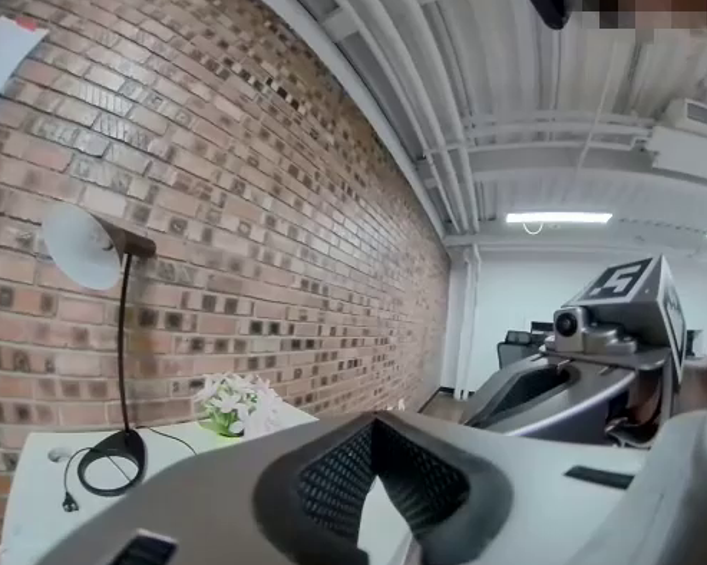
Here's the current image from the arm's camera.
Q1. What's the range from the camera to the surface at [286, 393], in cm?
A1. 76.2

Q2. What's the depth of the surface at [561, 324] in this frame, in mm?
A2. 115

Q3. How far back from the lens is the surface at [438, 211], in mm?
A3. 2924

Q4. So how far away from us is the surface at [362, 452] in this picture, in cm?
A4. 8.2

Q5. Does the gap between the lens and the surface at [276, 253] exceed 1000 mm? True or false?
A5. false

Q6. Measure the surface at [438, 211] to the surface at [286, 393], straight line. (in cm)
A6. 299.7

